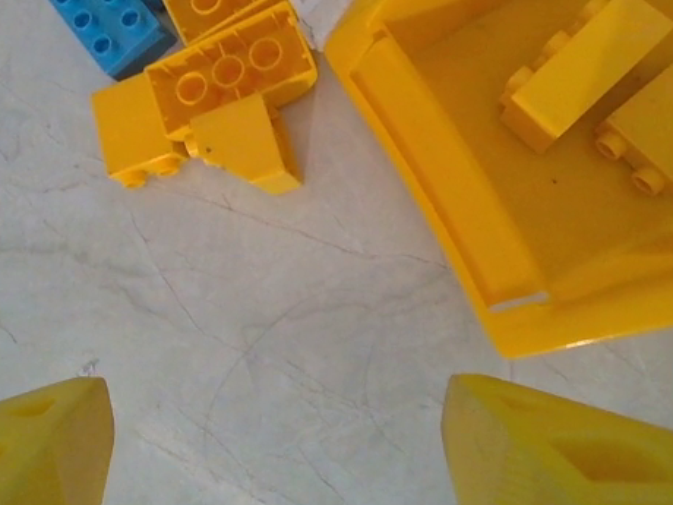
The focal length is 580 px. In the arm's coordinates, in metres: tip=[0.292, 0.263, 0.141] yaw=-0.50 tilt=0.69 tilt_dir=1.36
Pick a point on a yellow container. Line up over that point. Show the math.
Yellow container: pixel (435, 158)
Going straight down, the gripper lands at: (354, 348)
Error right in the image ≈ 0.032 m
Error up in the image ≈ 0.061 m
Image right, in the arm's axes = (cos(yaw), sin(yaw)) = (cos(-0.50), sin(-0.50)) = (0.878, -0.479)
Image up, in the arm's axes = (-sin(yaw), cos(yaw)) = (0.479, 0.878)
Move = error right * image right + error up * image up = 0.032 * (0.878, -0.479) + 0.061 * (0.479, 0.878) = (0.057, 0.038) m
Target = tip + move = (0.292, 0.263) + (0.057, 0.038) = (0.349, 0.301) m
Length of the move = sqrt(0.057^2 + 0.038^2) = 0.069 m
Lined up already (within 0.02 m)? 0.069 >= 0.02, so no
